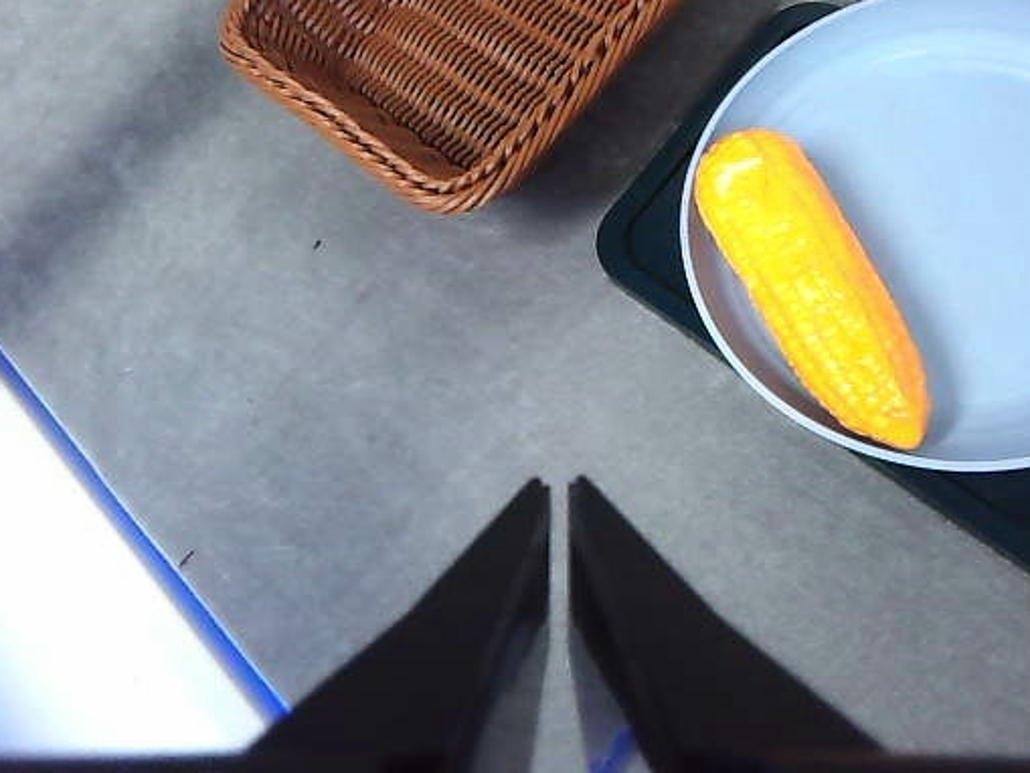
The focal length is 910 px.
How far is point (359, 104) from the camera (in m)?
0.453
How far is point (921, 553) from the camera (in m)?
0.326
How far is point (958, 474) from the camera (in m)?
0.328
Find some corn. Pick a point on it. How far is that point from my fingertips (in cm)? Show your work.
Where the fingertips would meet: pixel (561, 503), depth: about 12.3 cm
Corn: pixel (769, 211), depth: about 33.6 cm
Ahead = object depth - fingertip depth = 33.6 - 12.3 = 21.3 cm
Right of the fingertips: about 7.8 cm
Down from the fingertips: about -5.7 cm
Distance = sqrt(ahead^2 + right^2 + down^2) = sqrt(21.3^2 + 7.8^2 + (-5.7)^2) = 23.4 cm
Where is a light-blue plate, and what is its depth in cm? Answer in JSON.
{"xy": [990, 126], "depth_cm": 36.9}
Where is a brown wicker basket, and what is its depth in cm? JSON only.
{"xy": [442, 55], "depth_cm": 46.8}
